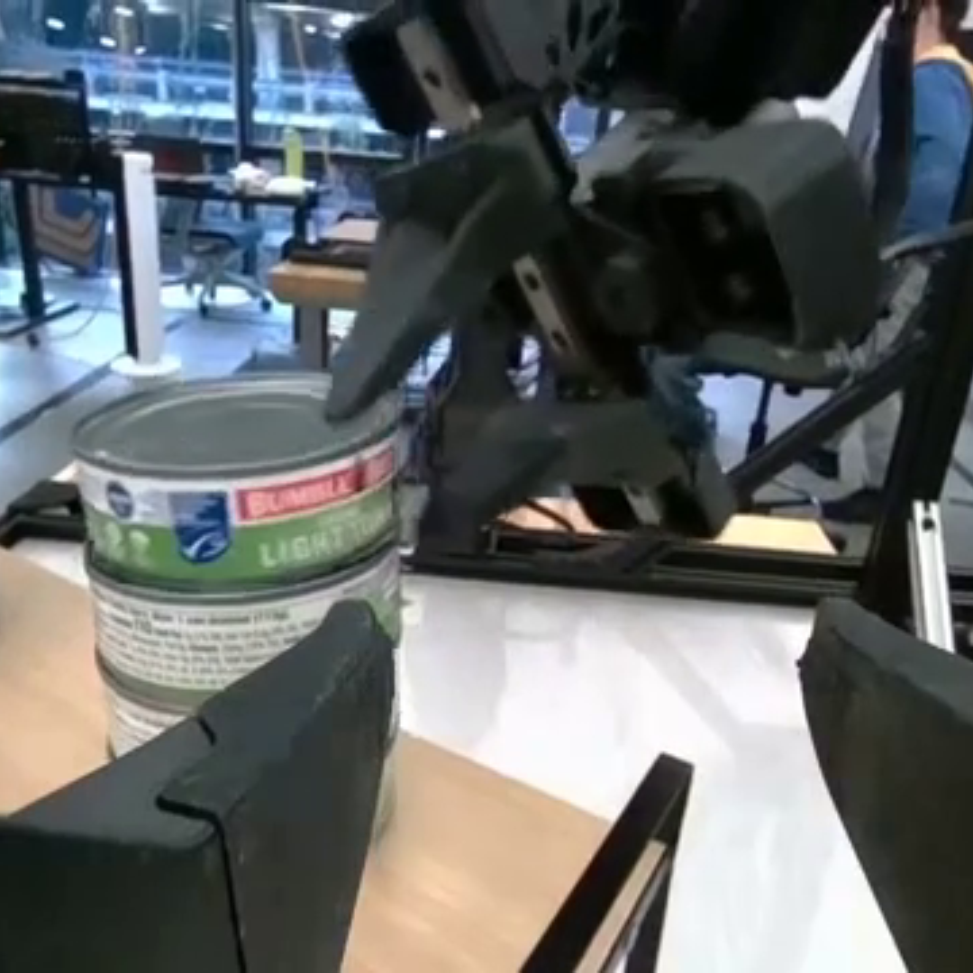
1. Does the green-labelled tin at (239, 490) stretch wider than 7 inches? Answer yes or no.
no
